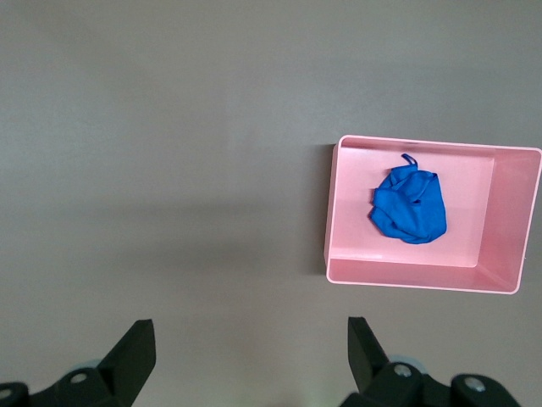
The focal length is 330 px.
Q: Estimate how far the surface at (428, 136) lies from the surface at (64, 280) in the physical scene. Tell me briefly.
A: ~766 mm
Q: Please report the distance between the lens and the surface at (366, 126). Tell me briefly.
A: Depth: 601 mm.
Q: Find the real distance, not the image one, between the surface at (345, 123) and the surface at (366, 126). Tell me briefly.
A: 40 mm
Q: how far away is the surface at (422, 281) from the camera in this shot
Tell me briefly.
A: Approximately 565 mm.
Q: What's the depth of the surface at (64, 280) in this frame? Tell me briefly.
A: Estimated at 659 mm.
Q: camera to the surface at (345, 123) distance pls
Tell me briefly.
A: Looks like 601 mm.
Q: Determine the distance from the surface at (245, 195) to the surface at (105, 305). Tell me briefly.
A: roughly 369 mm
